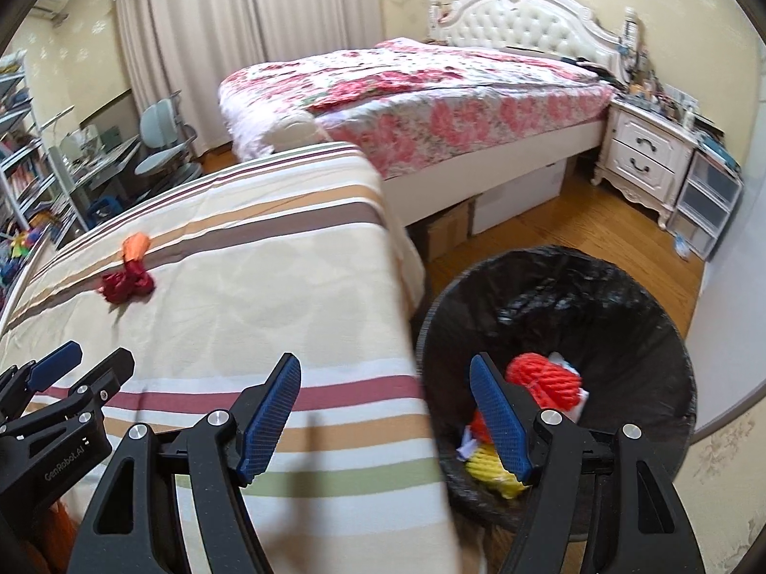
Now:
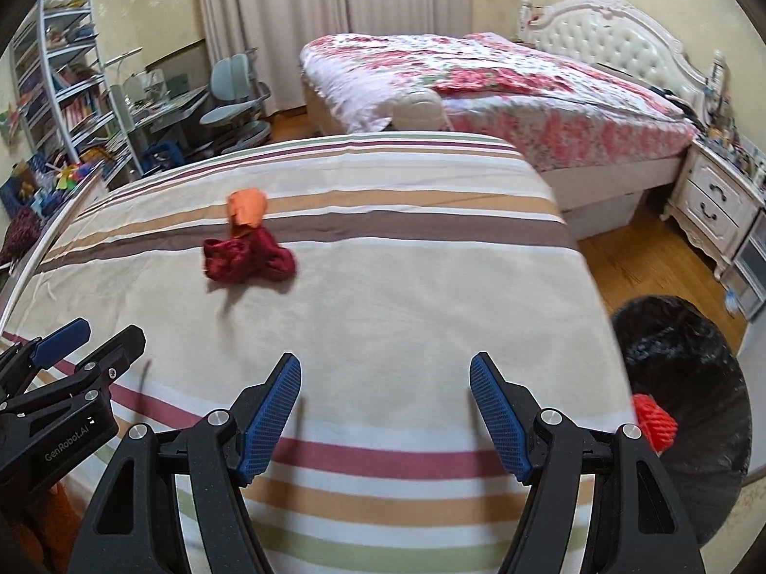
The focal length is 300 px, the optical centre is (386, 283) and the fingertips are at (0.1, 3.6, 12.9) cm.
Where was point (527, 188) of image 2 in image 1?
[342, 180]
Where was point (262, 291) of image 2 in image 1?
[135, 304]
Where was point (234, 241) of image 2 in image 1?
[119, 273]
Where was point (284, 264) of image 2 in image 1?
[144, 282]
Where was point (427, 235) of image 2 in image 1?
[240, 241]
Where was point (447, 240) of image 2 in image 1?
[253, 241]
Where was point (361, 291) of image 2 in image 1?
[185, 290]
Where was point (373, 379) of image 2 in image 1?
[178, 347]
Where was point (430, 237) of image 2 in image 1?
[241, 242]
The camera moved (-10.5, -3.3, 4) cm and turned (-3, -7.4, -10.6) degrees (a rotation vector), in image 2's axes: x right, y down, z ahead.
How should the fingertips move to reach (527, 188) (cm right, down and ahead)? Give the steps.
Match in image 1: (342, 180)
Lens distortion: too large to triangulate
Depth by eye ≈ 22.3 cm
Right of the camera ≈ 11.8 cm
Down from the camera ≈ -7.9 cm
Offset = (right, down, depth) − fingertips = (11.8, -7.9, 22.3) − (0.1, 3.6, 12.9) = (11.7, -11.5, 9.4) cm
Between the fingers? no
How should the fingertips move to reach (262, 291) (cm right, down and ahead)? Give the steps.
Match in image 1: (135, 304)
Lens distortion: too large to triangulate
Depth by eye ≈ 16.3 cm
Right of the camera ≈ -7.2 cm
Down from the camera ≈ 0.5 cm
Offset = (right, down, depth) − fingertips = (-7.2, 0.5, 16.3) − (0.1, 3.6, 12.9) = (-7.3, -3.1, 3.4) cm
Between the fingers? no
